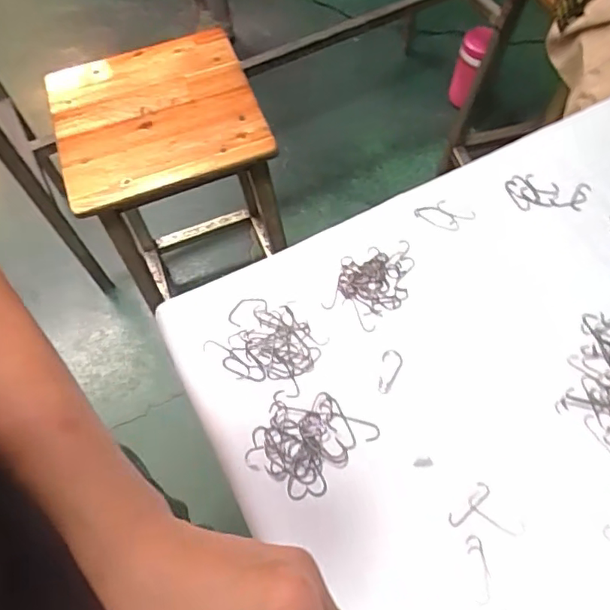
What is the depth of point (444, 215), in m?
0.501
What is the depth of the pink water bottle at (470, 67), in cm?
152.7
